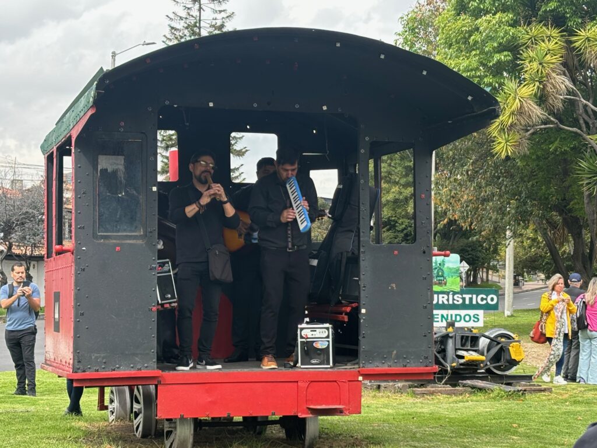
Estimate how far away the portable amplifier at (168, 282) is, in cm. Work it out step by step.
Opposite edges: (165, 259), (167, 304)
Physical span ≈ 39.2 cm
Span in pixels = √((167 - 165)² + (304 - 259)²) = 45 px
Focal length ≈ 910 px
Depth = focal length × physical span / span in pixels = 910 × 39.2 / 45 = 792.7 cm
